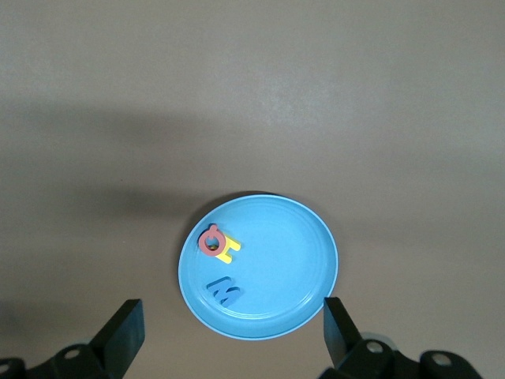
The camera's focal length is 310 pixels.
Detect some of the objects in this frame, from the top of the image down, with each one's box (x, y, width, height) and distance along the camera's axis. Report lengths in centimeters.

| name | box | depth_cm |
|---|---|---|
| blue plate | [178, 194, 160, 146] | 39.9 |
| yellow letter | [215, 234, 26, 30] | 37.5 |
| blue letter M | [207, 276, 34, 31] | 39.3 |

